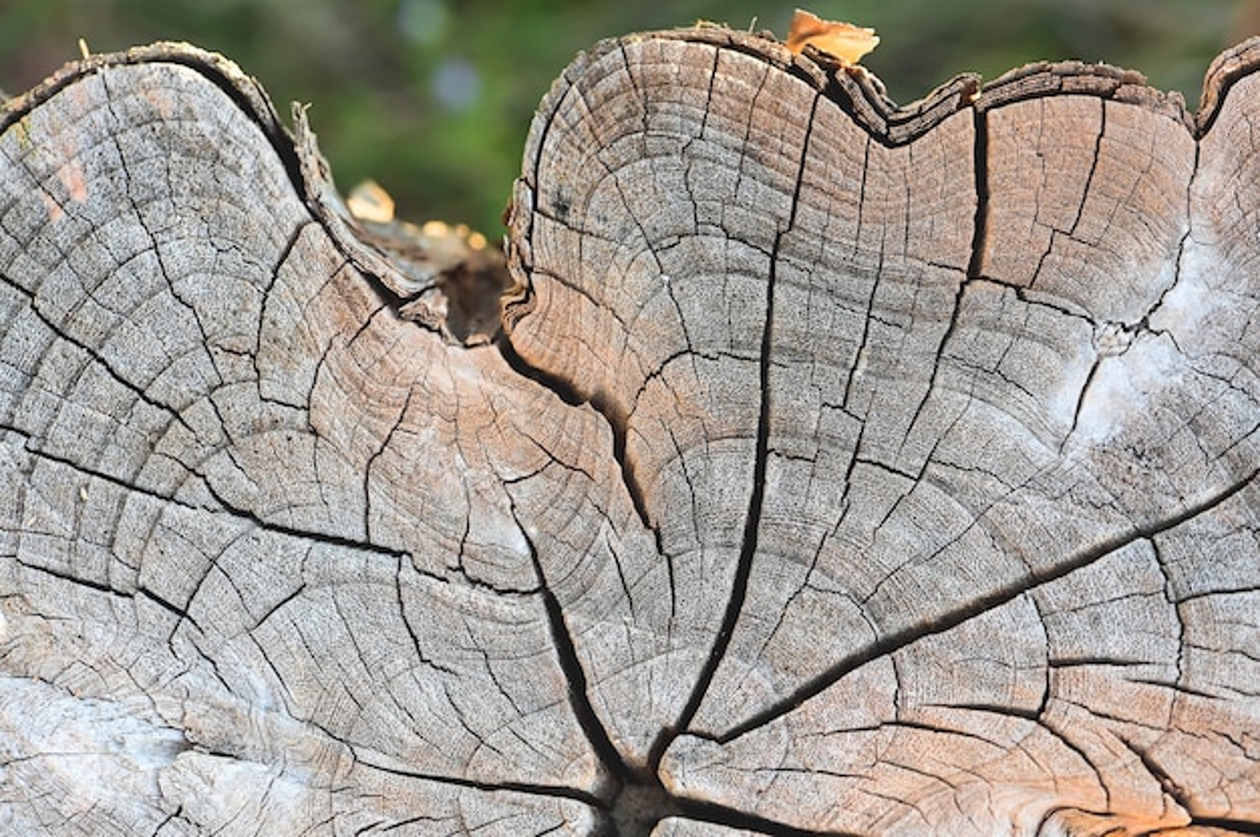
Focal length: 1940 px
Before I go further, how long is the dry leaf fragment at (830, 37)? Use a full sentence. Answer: The estimate for the length of the dry leaf fragment at (830, 37) is 2.1 centimeters.
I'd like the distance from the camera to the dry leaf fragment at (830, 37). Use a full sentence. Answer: The camera sees the dry leaf fragment at (830, 37) at a depth of 46.2 centimeters.
